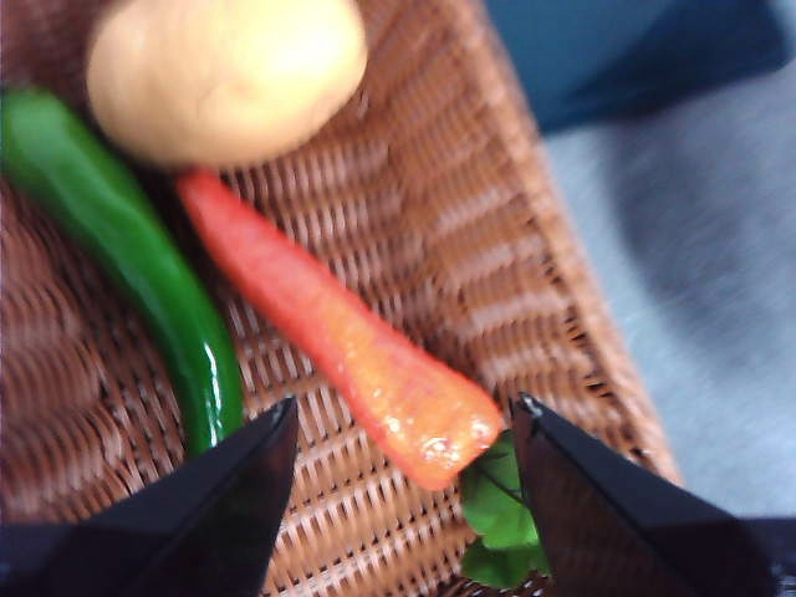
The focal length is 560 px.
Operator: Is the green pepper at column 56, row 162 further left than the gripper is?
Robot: yes
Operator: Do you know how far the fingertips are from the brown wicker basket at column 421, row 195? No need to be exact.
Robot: 12 centimetres from the fingertips.
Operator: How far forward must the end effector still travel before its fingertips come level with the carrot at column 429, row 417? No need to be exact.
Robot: 5 centimetres from the fingertips.
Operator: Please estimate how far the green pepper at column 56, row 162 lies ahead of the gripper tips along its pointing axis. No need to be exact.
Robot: The green pepper at column 56, row 162 is 6 centimetres ahead.
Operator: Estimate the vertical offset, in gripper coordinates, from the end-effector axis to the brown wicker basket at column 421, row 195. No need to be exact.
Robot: It's 3 centimetres up in the gripper's frame.
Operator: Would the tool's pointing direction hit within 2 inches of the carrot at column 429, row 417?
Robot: yes
